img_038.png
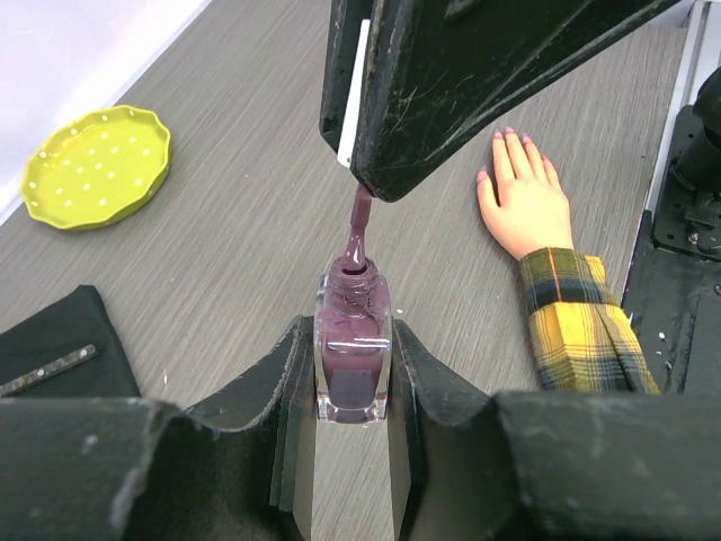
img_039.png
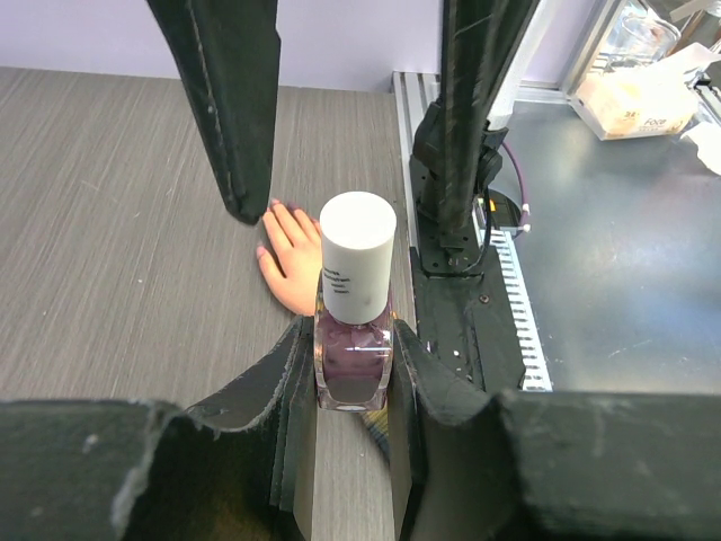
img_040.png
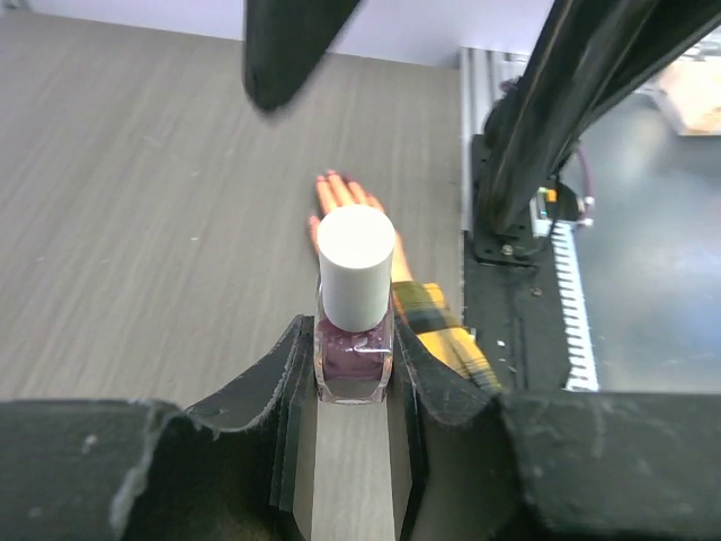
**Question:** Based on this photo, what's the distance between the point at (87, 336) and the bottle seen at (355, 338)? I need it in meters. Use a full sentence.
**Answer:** The Euclidean distance from the point at (87, 336) to the bottle seen at (355, 338) measures 0.394 m.

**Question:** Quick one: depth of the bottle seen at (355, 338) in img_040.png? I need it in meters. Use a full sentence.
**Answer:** The distance from the camera to the bottle seen at (355, 338) in img_040.png is 0.104 m.

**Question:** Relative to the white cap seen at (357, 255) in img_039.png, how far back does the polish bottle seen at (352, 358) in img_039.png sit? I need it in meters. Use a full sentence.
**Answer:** Relative to the white cap seen at (357, 255) in img_039.png, the polish bottle seen at (352, 358) in img_039.png is further back by 0.022 m.

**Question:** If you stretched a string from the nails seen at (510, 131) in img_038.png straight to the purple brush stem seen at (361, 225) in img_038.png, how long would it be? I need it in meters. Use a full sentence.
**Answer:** The distance separating the nails seen at (510, 131) in img_038.png and the purple brush stem seen at (361, 225) in img_038.png is roughly 0.456 m.

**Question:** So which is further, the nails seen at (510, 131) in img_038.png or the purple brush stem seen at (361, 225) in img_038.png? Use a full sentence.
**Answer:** Checking the nails seen at (510, 131) in img_038.png against the purple brush stem seen at (361, 225) in img_038.png, the farther from the camera turns out to be the nails.

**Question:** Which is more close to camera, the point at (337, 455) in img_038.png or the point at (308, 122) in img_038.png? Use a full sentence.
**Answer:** Measured from the camera, the closer of the point at (337, 455) in img_038.png and the point at (308, 122) in img_038.png is the point at (337, 455) in img_038.png.

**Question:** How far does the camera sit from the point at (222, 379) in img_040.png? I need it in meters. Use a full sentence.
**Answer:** Relative to the camera, the point at (222, 379) in img_040.png sits at a depth of 0.393 m.

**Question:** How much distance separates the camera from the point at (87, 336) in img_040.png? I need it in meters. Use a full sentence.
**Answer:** As far as I can tell, the point at (87, 336) in img_040.png is 0.404 m from the camera.

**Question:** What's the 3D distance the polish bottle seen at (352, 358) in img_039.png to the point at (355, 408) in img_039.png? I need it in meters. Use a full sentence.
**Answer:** A string stretched from the polish bottle seen at (352, 358) in img_039.png to the point at (355, 408) in img_039.png would measure 0.023 m.

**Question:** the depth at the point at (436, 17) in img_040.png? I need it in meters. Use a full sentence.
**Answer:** The depth of the point at (436, 17) in img_040.png is 0.664 m.

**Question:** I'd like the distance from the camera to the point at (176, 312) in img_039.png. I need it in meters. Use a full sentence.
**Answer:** As far as I can tell, the point at (176, 312) in img_039.png is 0.441 m from the camera.

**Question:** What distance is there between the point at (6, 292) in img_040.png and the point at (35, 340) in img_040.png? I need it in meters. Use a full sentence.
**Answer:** A straight line from the point at (6, 292) in img_040.png to the point at (35, 340) in img_040.png would be 0.066 m long.

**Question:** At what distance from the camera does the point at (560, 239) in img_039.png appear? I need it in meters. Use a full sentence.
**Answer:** The depth of the point at (560, 239) in img_039.png is 0.545 m.

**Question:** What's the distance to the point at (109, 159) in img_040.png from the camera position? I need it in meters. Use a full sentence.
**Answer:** The point at (109, 159) in img_040.png sits 0.521 m from the camera.

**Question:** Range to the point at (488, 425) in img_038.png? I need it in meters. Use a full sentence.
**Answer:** Seen from the camera, the point at (488, 425) in img_038.png lies at a depth of 0.040 m.

